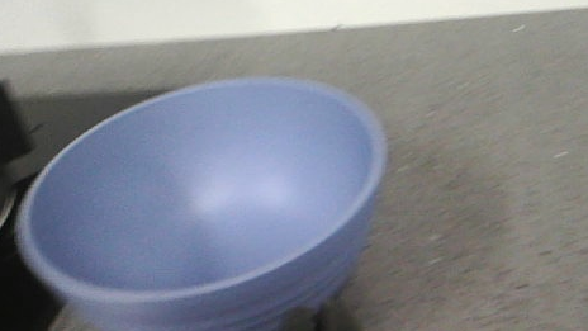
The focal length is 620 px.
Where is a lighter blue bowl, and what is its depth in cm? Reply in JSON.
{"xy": [205, 213], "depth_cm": 33.0}
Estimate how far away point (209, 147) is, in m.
0.329
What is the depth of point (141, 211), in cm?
31.5
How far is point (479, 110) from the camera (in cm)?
40.3
